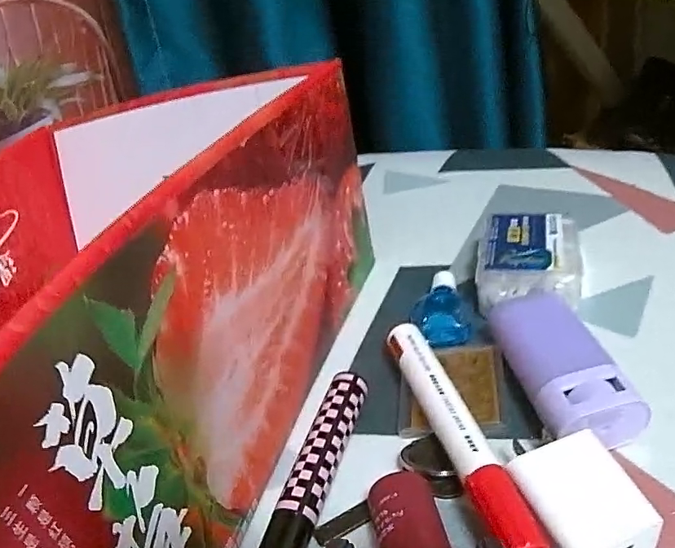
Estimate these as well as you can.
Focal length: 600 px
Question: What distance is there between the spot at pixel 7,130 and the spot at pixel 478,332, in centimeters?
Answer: About 102.1 centimeters.

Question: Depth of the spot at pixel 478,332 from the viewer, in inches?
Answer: Maybe 12.2 inches.

